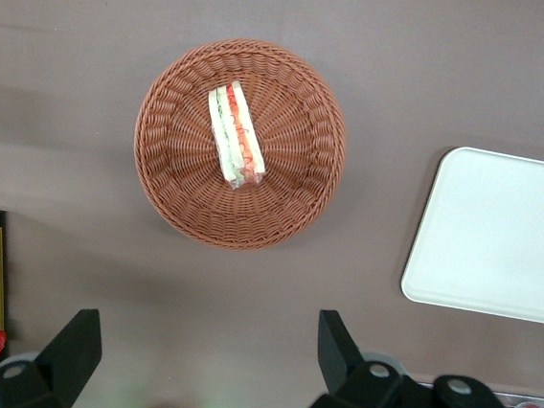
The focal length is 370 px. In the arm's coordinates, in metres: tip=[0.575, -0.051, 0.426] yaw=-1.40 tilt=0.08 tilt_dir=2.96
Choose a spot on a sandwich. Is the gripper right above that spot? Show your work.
Sandwich: pixel (238, 135)
Where the gripper would land: (234, 182)
Error right in the image ≈ 0.003 m
Error up in the image ≈ 0.052 m
Image right, in the arm's axes = (cos(yaw), sin(yaw)) = (cos(-1.40), sin(-1.40)) = (0.170, -0.985)
Image up, in the arm's axes = (-sin(yaw), cos(yaw)) = (0.985, 0.170)
Move = error right × image right + error up × image up = 0.003 × (0.170, -0.985) + 0.052 × (0.985, 0.170) = (0.052, 0.006) m
Target = tip + move = (0.575, -0.051) + (0.052, 0.006) = (0.627, -0.045) m
Length of the move = √(0.052² + 0.006²) = 0.052 m
Lined up (within 0.02 m)? 0.052 ≥ 0.02, so no
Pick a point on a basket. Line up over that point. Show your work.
Basket: pixel (170, 201)
Where the gripper would land: (234, 182)
Error right in the image ≈ -0.100 m
Error up in the image ≈ -0.048 m
Image right, in the arm's axes = (cos(yaw), sin(yaw)) = (cos(-1.40), sin(-1.40)) = (0.170, -0.985)
Image up, in the arm's axes = (-sin(yaw), cos(yaw)) = (0.985, 0.170)
Move = error right × image right + error up × image up = -0.100 × (0.170, -0.985) + (-0.048) × (0.985, 0.170) = (-0.064, 0.090) m
Target = tip + move = (0.575, -0.051) + (-0.064, 0.090) = (0.511, 0.039) m
Length of the move = √((-0.064)² + 0.090²) = 0.110 m
Lined up already (within 0.02 m)? 0.110 ≥ 0.02, so no
